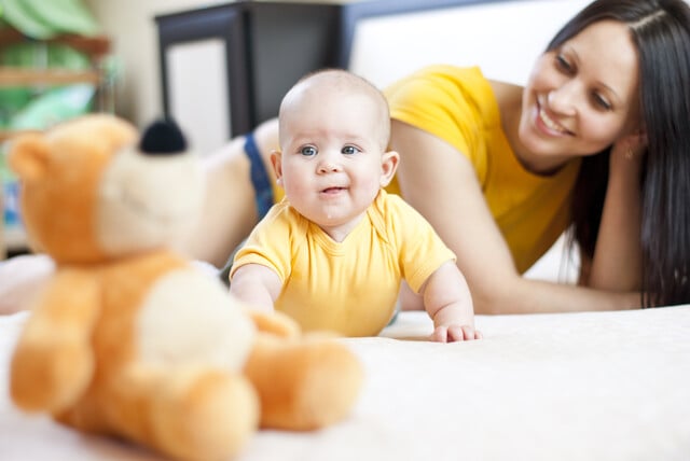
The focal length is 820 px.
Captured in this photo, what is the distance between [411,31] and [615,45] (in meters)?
1.11

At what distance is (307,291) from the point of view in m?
1.09

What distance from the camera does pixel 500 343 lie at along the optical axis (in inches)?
40.5

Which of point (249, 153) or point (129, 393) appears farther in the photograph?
point (249, 153)

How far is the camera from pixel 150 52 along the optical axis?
4133 mm

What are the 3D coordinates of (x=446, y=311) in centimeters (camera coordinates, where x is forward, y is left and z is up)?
(110, -14, -11)

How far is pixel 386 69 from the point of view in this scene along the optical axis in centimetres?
241

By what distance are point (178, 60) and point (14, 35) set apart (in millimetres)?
1326

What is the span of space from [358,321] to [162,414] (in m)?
0.60

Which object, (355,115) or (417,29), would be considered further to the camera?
(417,29)

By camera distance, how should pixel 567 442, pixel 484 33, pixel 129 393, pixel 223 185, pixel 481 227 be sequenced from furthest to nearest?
pixel 484 33, pixel 223 185, pixel 481 227, pixel 567 442, pixel 129 393

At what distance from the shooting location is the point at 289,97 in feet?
3.52

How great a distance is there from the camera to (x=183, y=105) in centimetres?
321

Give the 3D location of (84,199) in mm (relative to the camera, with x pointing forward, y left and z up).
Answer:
(582, 185, 22)

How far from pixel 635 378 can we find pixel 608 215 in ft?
2.37

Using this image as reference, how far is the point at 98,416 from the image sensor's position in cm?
63

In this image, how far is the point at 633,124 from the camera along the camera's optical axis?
57.0 inches

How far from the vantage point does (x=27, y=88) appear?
398 cm

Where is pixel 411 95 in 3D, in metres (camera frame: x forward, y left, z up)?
(1.53, -0.12, 0.25)

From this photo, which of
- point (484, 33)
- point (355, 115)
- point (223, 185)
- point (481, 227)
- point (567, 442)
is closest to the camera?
point (567, 442)

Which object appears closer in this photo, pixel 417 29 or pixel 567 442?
pixel 567 442

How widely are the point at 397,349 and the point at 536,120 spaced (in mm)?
638

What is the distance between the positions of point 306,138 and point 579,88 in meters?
0.57
